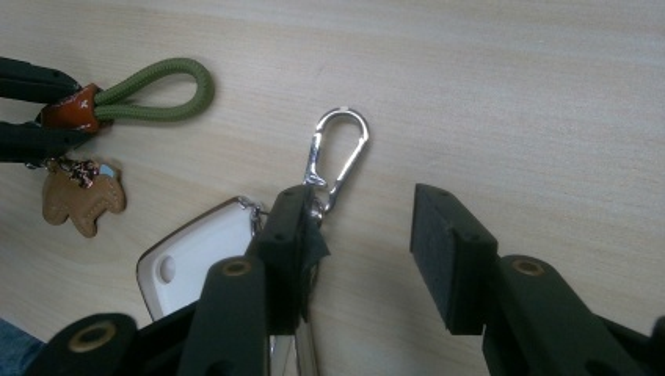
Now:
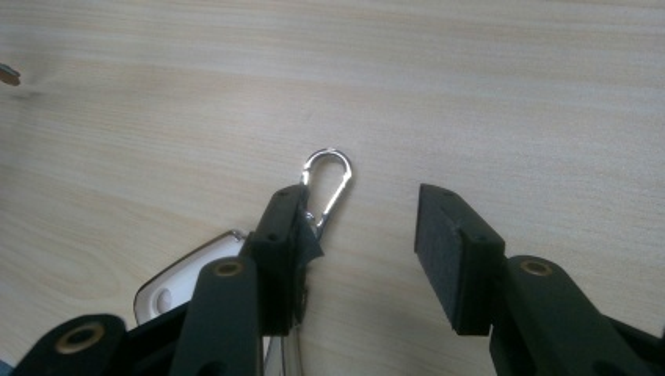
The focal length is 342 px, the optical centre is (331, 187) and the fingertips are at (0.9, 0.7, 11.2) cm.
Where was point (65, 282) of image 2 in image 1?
[64, 247]
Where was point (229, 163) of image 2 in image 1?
[233, 123]
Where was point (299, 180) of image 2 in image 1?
[310, 142]
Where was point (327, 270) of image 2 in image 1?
[340, 240]
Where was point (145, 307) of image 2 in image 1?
[148, 275]
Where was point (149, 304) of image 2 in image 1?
[152, 272]
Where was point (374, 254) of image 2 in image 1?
[390, 224]
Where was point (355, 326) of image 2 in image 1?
[368, 298]
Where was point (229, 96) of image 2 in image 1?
[230, 45]
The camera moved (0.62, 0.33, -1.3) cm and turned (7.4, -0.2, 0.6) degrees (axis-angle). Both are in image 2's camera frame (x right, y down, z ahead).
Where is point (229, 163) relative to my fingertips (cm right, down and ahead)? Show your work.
In image 1: (233, 123)
Lens distortion: small
With the camera's turn undone = (233, 123) rotated by (-7.4, 0.2, -0.6) degrees = (235, 169)
Disparity in x = 235 - 229 = 6 px, too small to triangulate
Estimated depth ≈ 17.6 cm
Right of the camera = (x - centre x) · depth / focal length = (229 - 331) · 17.6 / 342 = -5.2 cm
Down from the camera = (y - centre y) · depth / focal length = (163 - 187) · 17.6 / 342 = -1.2 cm
Offset = (right, down, depth) - fingertips = (-5.2, -1.2, 17.6) - (0.9, 0.7, 11.2) = (-6.1, -1.9, 6.4) cm
Between the fingers? no
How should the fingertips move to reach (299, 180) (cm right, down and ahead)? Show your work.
In image 1: (310, 142)
Lens distortion: small
With the camera's turn undone = (310, 142) rotated by (-7.4, 0.2, -0.6) degrees = (311, 187)
Disparity in x = 311 - 299 = 12 px
Pixels from centre = 311 - 331 = -20 px
Depth = (focal length · move right - pixels from centre · move ahead) / disparity = (342 · 0.62 - (-20) · (-1.3)) / 12 = (212.04 - 26) / 12 = 186.04 / 12 = 15.5 cm
Right of the camera = (x - centre x) · depth / focal length = (299 - 331) · 15.5 / 342 = -1.5 cm
Down from the camera = (y - centre y) · depth / focal length = (180 - 187) · 15.5 / 342 = -0.3 cm
Offset = (right, down, depth) - fingertips = (-1.5, -0.3, 15.5) - (0.9, 0.7, 11.2) = (-2.4, -1.0, 4.3) cm
Between the fingers? no
